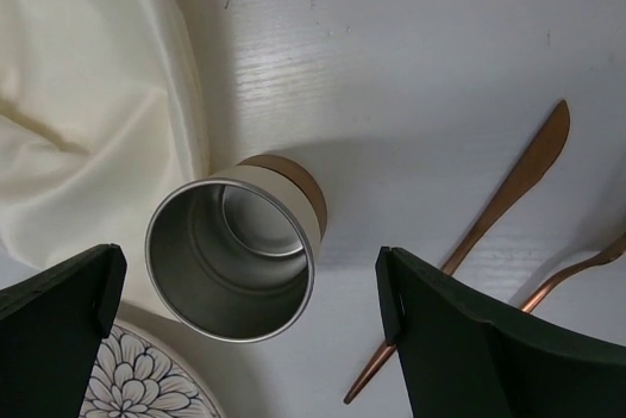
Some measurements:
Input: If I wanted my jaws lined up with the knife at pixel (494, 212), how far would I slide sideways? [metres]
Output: right by 0.125 metres
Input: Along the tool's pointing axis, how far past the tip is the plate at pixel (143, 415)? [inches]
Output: 0.6 inches
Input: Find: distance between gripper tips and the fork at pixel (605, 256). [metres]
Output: 0.193 metres
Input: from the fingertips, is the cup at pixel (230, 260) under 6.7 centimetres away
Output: no
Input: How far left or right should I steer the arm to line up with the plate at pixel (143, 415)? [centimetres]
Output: left by 8.5 centimetres
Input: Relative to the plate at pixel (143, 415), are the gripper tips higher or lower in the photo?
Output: higher
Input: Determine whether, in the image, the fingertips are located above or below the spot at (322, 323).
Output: above
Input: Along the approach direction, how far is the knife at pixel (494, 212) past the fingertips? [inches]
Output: 2.8 inches
